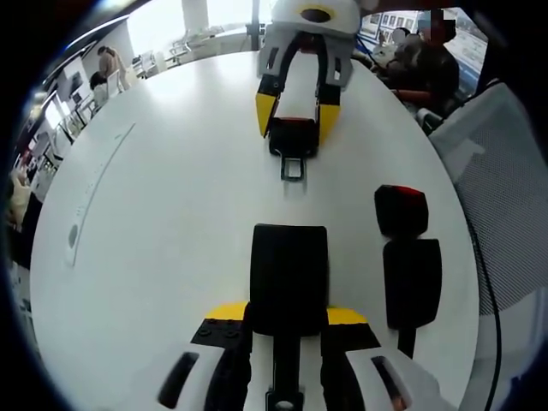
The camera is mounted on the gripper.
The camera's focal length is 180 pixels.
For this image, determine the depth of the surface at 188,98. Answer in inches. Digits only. 9.7
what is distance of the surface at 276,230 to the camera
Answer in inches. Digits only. 4.5
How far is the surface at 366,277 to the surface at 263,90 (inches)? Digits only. 7.7
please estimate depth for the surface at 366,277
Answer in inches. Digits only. 5.1
